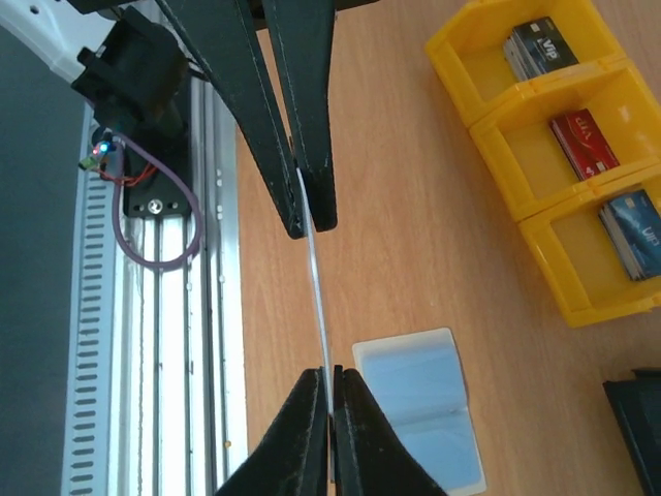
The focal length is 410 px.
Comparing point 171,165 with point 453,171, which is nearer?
point 171,165

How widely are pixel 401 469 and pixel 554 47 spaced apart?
0.576 metres

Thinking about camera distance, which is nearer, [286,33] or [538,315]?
[286,33]

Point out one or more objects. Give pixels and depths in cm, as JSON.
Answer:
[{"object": "card holder", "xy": [418, 404], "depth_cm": 39.7}]

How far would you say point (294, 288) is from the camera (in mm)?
428

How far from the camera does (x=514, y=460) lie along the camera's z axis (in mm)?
397

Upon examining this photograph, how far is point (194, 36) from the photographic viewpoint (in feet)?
0.288

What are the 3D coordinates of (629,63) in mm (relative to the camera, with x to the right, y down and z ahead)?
(328, -197, 436)

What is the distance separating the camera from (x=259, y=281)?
16.85 inches

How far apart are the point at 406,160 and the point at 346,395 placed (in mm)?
429

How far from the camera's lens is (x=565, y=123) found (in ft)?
1.595

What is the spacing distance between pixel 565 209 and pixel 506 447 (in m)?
0.244

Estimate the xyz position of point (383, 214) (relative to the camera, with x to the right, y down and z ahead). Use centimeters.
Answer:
(6.3, -3.4, 45.6)

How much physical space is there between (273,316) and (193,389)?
0.103 meters

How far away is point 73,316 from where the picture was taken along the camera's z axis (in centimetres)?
40.2

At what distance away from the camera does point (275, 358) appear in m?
0.409

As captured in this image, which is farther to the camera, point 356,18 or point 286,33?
point 356,18

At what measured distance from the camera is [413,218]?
0.457 metres
